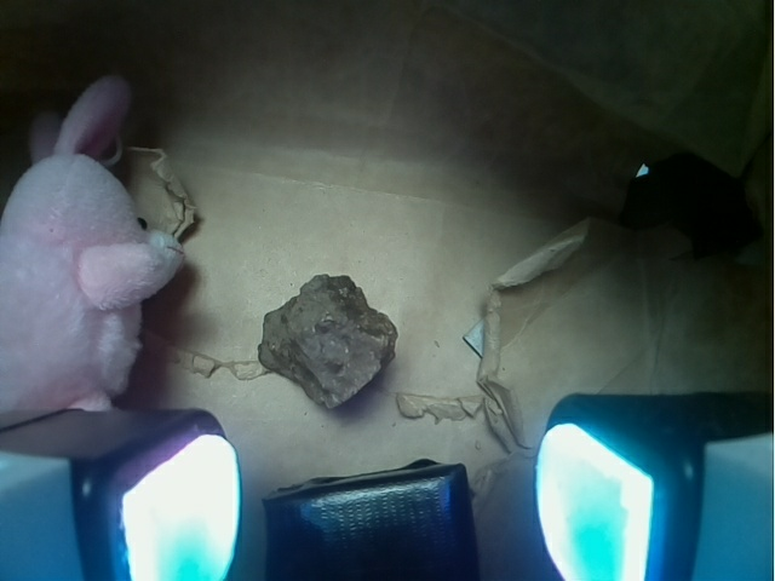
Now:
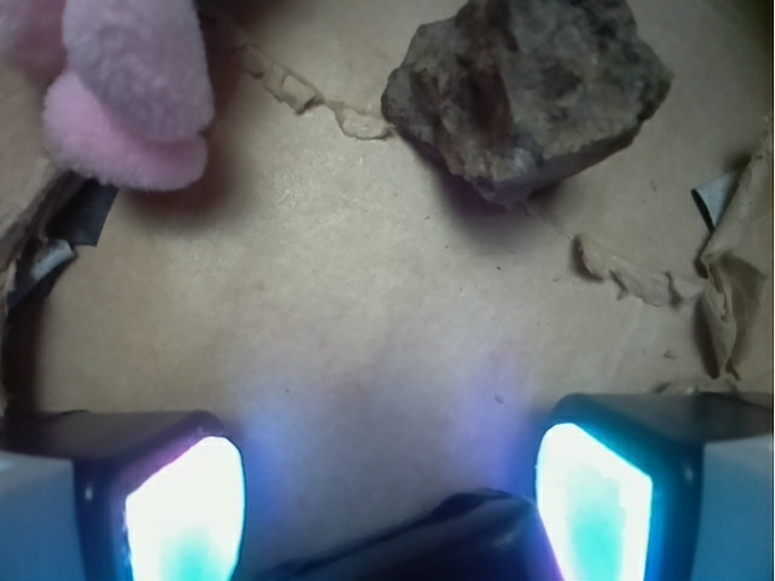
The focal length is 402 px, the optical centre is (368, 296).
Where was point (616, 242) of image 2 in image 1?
[424, 388]
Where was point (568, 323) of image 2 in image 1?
[409, 449]
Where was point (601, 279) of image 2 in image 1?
[420, 416]
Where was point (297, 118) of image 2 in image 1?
[207, 380]
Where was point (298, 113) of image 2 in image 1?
[207, 377]
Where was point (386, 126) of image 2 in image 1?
[264, 369]
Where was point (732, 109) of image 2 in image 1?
[477, 273]
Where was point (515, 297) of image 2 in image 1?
[372, 445]
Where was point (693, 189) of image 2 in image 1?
[463, 337]
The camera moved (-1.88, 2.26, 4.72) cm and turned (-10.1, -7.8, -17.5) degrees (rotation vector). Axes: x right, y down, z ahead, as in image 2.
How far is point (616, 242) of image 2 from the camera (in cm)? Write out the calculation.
Same point in image 1: (424, 388)
Lens distortion: too large to triangulate
Depth by eye ≈ 7.1 cm
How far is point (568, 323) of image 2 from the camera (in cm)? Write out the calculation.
Same point in image 1: (409, 449)
Lens distortion: small
Corrected for the turn = (409, 449) rotated by (10.1, 7.8, 17.5) degrees = (425, 388)
Parallax in x = 425 - 568 = -143 px
Pixels from centre = 425 - 368 = 57 px
Depth = (focal length · move right - pixels from centre · move ahead) / parallax = (402 · (-1.88) - 57 · 4.72) / (-143) = (-755.76 - 269.04) / (-143) = -1024.8 / (-143) = 7.2 cm
